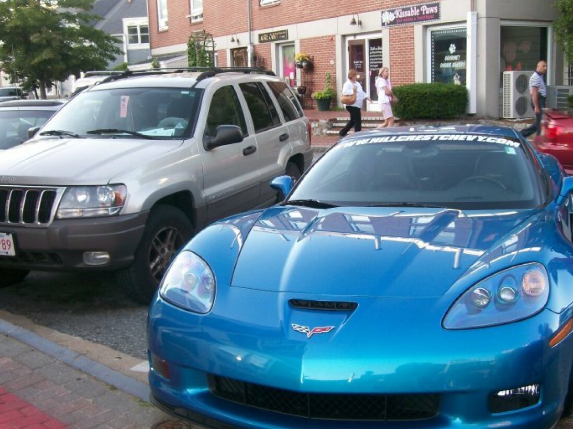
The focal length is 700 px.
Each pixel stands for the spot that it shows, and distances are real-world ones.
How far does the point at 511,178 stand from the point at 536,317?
5.40ft

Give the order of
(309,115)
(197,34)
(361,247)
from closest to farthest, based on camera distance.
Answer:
(361,247) < (309,115) < (197,34)

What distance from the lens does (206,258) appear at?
3502 millimetres

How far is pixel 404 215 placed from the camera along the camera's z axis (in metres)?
3.87

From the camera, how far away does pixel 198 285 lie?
11.0 ft

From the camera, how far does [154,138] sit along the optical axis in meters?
6.16

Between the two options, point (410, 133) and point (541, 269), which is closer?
point (541, 269)

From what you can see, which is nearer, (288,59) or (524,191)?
(524,191)

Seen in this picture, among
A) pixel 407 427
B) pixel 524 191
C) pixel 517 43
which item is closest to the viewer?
pixel 407 427

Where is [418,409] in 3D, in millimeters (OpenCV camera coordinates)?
(527, 781, 2763)

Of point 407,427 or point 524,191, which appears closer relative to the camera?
point 407,427

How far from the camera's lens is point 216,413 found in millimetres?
2956

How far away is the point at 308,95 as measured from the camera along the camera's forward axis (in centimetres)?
2451

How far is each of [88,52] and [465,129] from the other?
3239 centimetres

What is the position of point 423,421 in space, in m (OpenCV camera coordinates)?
(0.54, 0.82, 2.73)

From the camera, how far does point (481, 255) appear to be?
3.21 metres

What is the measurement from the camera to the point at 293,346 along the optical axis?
2.82 meters

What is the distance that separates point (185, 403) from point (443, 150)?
2494 mm

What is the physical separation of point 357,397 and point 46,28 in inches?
1369

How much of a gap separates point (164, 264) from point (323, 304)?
291cm

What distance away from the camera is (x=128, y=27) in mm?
46011

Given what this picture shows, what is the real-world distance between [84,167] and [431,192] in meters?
2.65

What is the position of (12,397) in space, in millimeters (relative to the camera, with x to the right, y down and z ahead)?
(-1564, 1048, 4004)
